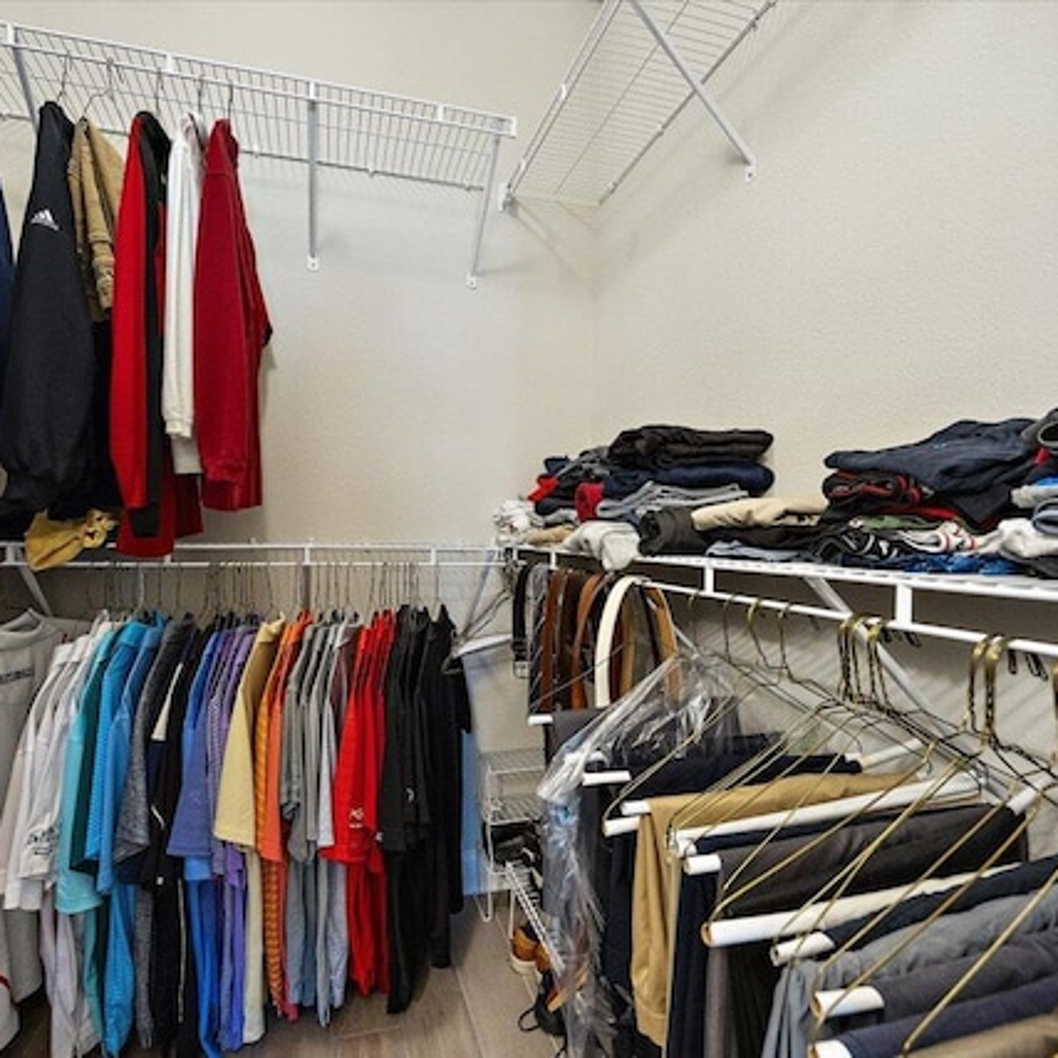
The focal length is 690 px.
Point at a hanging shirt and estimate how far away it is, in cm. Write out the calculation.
Location: (144, 360)
Endpoints: (139, 117), (149, 553)
Size in pixels = √((149 - 139)² + (553 - 117)²) = 436 px
Actual size ≈ 75.7 cm
Distance = focal length × actual size / size in pixels = 690 × 75.7 / 436 = 119.8 cm
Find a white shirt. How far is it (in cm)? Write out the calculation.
Location: (182, 291)
Endpoints: (179, 472), (187, 115)
Size in pixels = √((187 - 179)² + (472 - 115)²) = 357 px
Actual size ≈ 62.7 cm
Distance = focal length × actual size / size in pixels = 690 × 62.7 / 357 = 121.2 cm
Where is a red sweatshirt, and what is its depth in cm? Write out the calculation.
Location: (226, 340)
Endpoints: (221, 122), (231, 509)
Size in pixels = √((231 - 221)² + (509 - 122)²) = 387 px
Actual size ≈ 67.5 cm
Distance = focal length × actual size / size in pixels = 690 × 67.5 / 387 = 120.3 cm
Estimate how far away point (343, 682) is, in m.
1.33
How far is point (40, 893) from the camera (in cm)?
118.3
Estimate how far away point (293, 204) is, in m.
1.68
